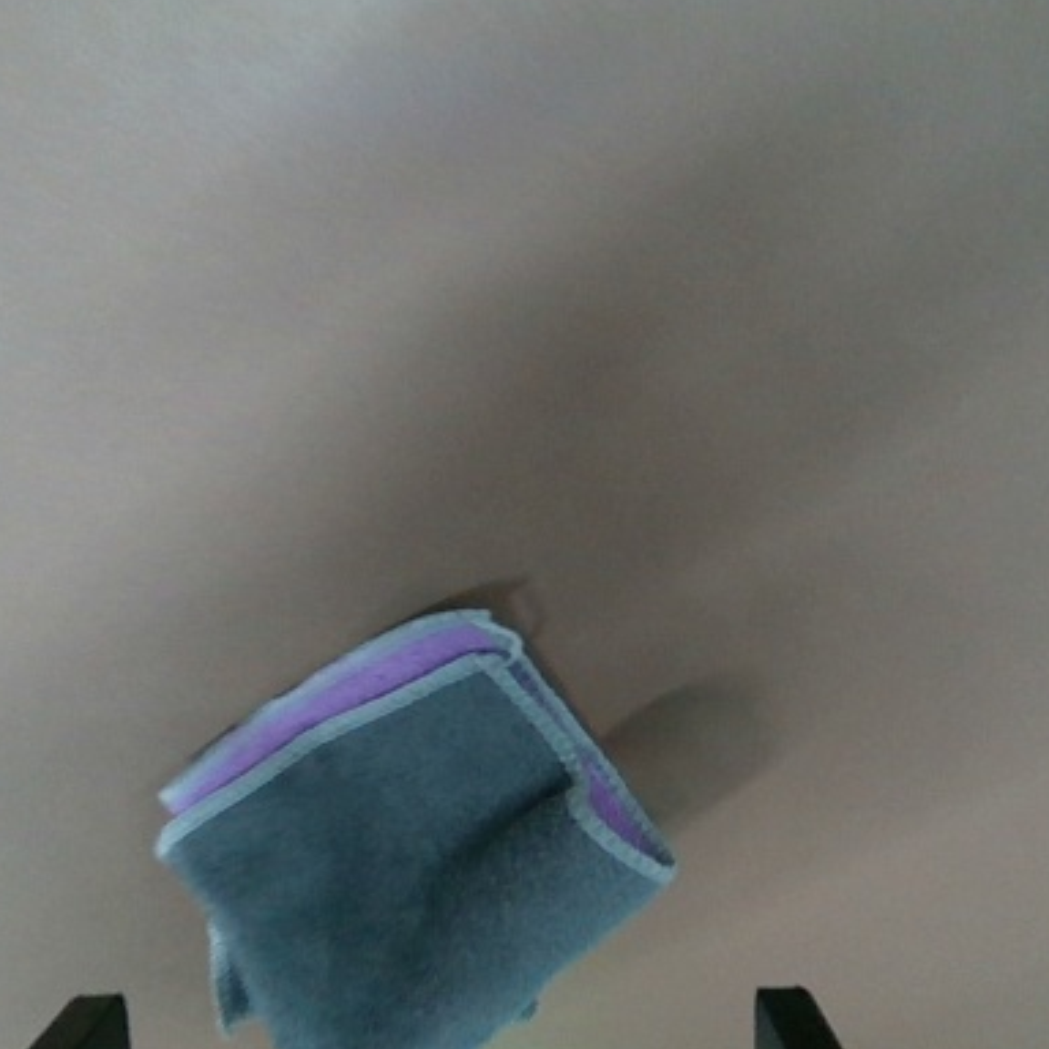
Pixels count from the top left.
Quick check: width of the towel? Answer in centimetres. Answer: That'd be about 11.2 centimetres.
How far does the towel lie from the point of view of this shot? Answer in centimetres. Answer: Approximately 30.8 centimetres.
